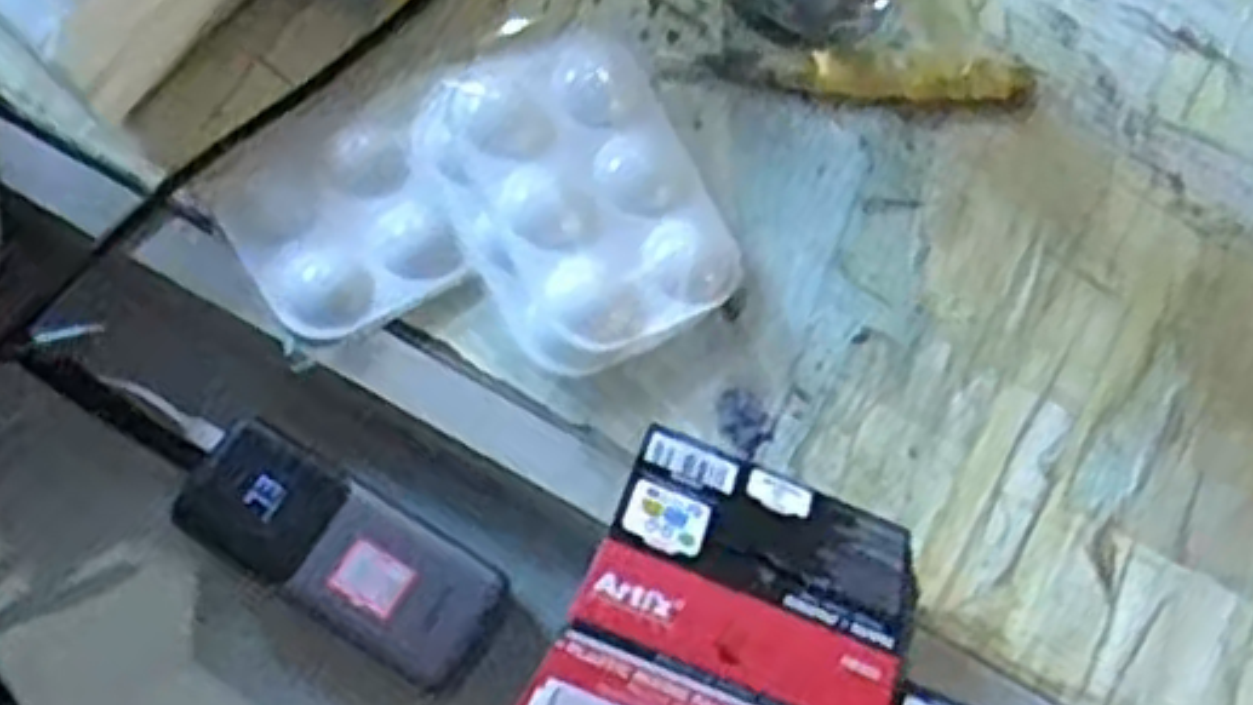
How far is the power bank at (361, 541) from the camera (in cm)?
54.5
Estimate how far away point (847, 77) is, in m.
0.577
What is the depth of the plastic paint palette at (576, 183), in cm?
55.5
